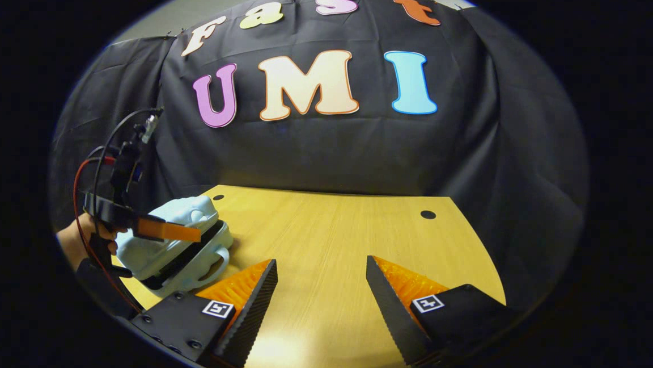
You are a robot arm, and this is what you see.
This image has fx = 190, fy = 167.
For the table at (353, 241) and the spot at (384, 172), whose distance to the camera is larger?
spot at (384, 172)
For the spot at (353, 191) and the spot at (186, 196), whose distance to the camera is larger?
spot at (186, 196)
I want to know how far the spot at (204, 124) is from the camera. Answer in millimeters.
672
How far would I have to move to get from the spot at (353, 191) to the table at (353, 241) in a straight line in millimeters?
298
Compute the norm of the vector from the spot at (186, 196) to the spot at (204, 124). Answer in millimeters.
510
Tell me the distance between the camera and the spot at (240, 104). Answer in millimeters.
630
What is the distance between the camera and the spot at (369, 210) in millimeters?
609
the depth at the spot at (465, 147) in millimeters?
599
